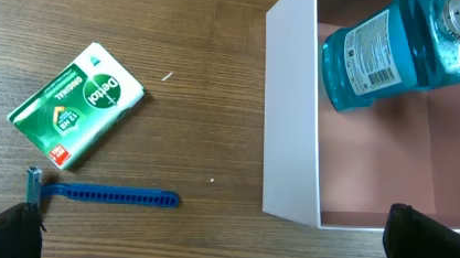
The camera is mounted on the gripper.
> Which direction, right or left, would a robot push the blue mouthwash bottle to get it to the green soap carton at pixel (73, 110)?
left
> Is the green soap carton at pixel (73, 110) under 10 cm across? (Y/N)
Y
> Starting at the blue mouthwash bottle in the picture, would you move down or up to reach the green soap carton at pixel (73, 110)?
down
